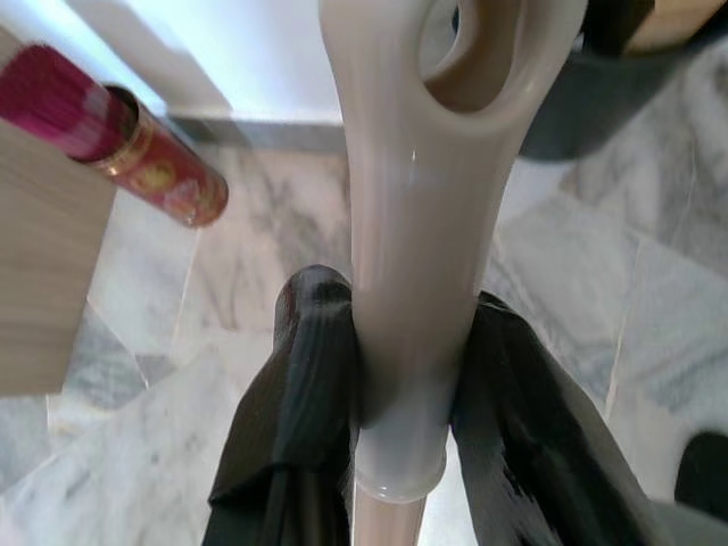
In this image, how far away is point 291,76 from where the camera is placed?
60.6 cm

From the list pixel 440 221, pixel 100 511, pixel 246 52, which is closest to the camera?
pixel 440 221

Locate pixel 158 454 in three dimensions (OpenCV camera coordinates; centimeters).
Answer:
(-33.3, 29.9, 74.4)

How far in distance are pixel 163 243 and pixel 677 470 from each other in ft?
2.799

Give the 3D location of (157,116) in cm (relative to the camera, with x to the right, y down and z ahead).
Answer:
(-35.8, -26.4, 79.7)

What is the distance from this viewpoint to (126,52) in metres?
0.636

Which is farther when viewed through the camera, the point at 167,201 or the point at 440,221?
the point at 167,201

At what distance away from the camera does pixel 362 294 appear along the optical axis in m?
0.076

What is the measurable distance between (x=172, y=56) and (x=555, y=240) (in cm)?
59.4

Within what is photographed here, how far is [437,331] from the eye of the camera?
0.071m

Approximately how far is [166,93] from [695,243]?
2.698 feet

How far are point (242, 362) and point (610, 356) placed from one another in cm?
54.8

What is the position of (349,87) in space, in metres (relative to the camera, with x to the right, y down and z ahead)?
(-0.002, -0.024, 0.060)

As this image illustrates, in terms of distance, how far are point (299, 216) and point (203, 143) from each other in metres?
0.238

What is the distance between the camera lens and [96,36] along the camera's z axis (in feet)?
2.006

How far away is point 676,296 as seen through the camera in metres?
0.638

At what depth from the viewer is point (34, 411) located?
80.6 centimetres

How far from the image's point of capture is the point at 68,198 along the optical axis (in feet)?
2.591

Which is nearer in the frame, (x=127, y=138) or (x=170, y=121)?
(x=127, y=138)

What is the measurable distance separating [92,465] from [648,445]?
847mm

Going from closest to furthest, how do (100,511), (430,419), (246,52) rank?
1. (430,419)
2. (246,52)
3. (100,511)

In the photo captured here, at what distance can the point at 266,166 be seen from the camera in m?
0.801

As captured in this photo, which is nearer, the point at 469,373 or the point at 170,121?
the point at 469,373
